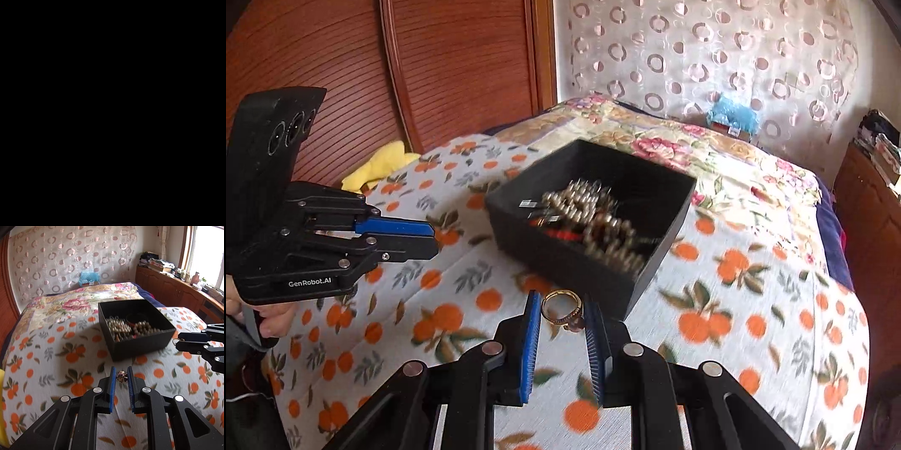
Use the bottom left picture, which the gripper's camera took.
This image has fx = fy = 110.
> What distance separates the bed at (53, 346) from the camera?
21 centimeters
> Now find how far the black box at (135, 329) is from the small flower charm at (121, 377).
12 centimeters
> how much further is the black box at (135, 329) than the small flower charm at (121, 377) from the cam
10 centimeters
